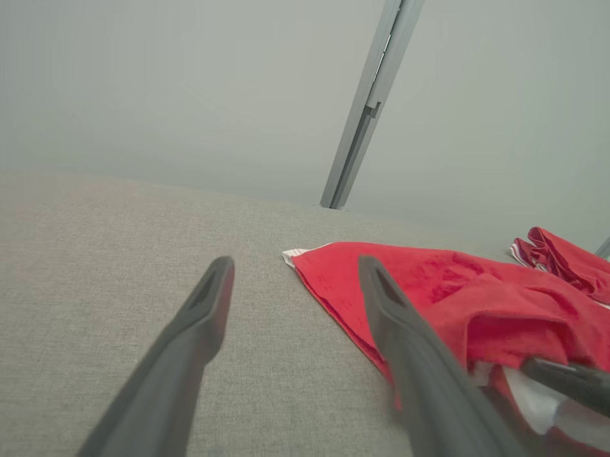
- How far does the camera sit from the point at column 171, row 238? Reply in plain English.
- 11.6 in or so.
- Tell which is farther away: the point at column 365, row 122 or the point at column 152, row 386. Reply in plain English.
- the point at column 365, row 122
- What depth would a depth sensor at the camera report for the point at column 171, row 39? Reply in plain English.
- 21.9 in from the camera.
- Is the point at column 2, row 389 further back in the scene than the point at column 380, row 377? Reply YES or NO.
- NO
- How far do you reckon the point at column 171, row 238 is from the point at column 380, row 377? Reply in plain English.
- About 8.6 in.
- What's the camera depth reading for the point at column 236, row 324? Reply in plain English.
- Depth: 8.8 in.
